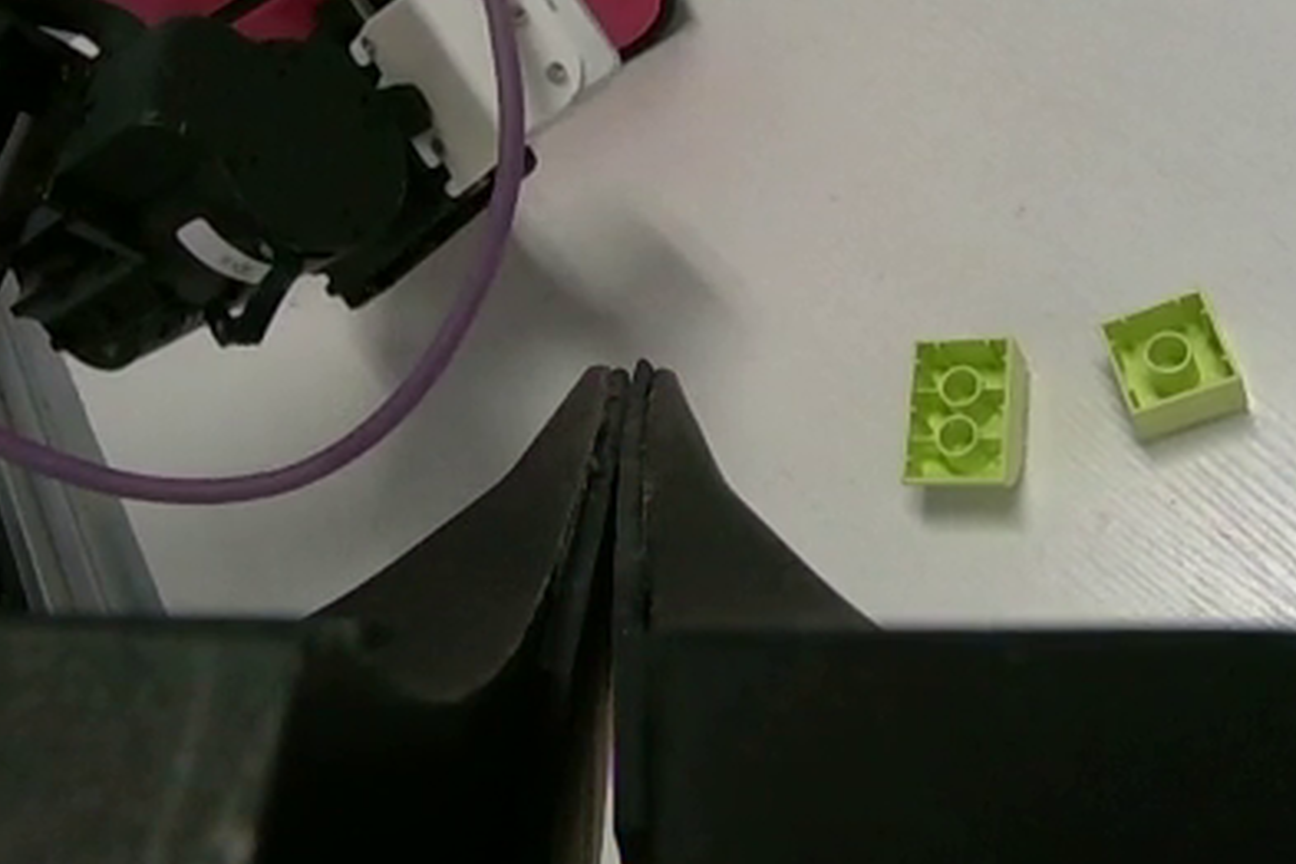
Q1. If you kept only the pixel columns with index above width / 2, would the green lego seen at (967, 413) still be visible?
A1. yes

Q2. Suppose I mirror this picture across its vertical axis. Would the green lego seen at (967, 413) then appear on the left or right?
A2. left

